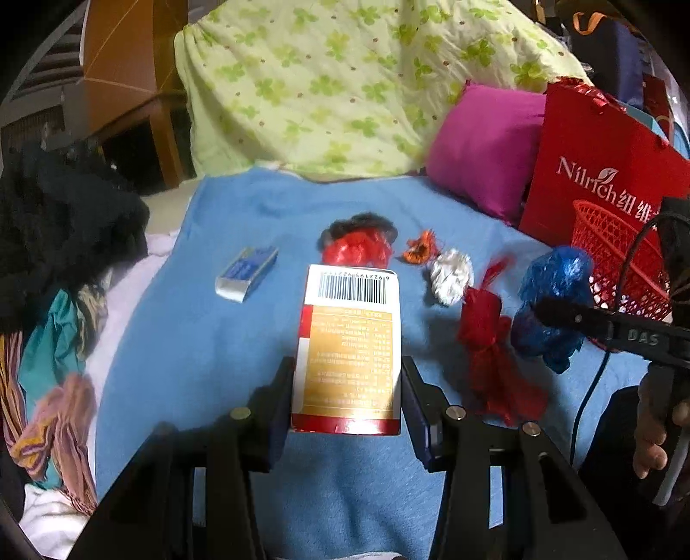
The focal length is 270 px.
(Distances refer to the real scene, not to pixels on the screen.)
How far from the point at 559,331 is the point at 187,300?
46.8 centimetres

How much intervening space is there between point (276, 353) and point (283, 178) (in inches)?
21.29

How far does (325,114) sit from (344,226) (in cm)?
71.6

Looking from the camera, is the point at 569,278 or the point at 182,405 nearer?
the point at 569,278

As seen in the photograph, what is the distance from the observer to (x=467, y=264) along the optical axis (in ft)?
1.032

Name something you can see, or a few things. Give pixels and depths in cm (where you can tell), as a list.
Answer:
- red Nilrich paper bag (604,172)
- green flowered quilt (345,86): 77.9 cm
- blue packet (246,276): 34.0 cm
- wooden cabinet (130,86)
- magenta pillow (487,151): 46.0 cm
- foil ball (451,274): 31.5 cm

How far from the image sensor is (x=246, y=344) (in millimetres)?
301

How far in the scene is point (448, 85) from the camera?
62.3cm

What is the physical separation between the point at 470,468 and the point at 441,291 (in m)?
0.277

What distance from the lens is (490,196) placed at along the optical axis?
497mm

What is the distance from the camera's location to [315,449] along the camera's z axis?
20.6cm

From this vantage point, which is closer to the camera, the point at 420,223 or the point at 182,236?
the point at 420,223

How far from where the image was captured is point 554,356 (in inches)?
6.50

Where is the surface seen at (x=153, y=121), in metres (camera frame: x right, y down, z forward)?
(-0.686, -0.629, 0.600)

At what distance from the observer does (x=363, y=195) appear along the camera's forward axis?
2.042 feet

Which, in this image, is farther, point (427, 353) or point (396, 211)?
point (396, 211)

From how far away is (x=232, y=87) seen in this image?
0.684m

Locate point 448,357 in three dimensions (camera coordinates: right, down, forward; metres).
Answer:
(0.111, 0.065, 0.262)
